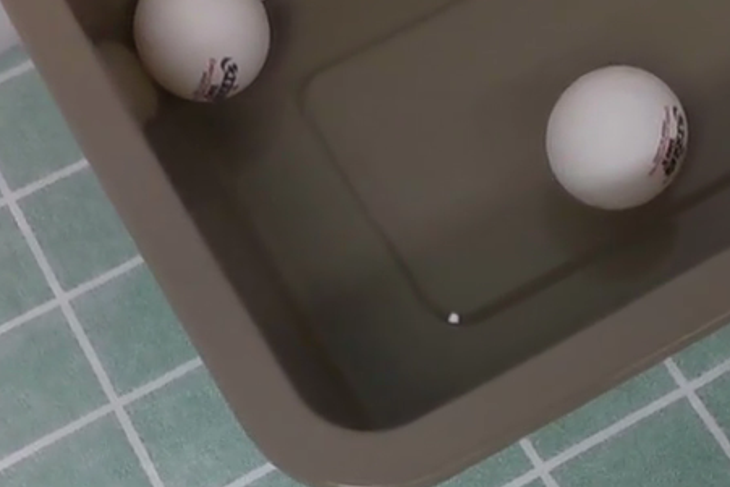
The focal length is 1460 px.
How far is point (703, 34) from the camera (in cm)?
45.6
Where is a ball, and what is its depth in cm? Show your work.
Location: (614, 125)
Edge pixels: (617, 67), (617, 209)
Span in pixels = 209 - 67 = 142 px
Real span ≈ 3.9 cm
Depth = focal length * real span / span in pixels = 1460 * 3.9 / 142 = 40.1 cm
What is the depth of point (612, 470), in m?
0.406
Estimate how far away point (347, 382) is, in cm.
41.7
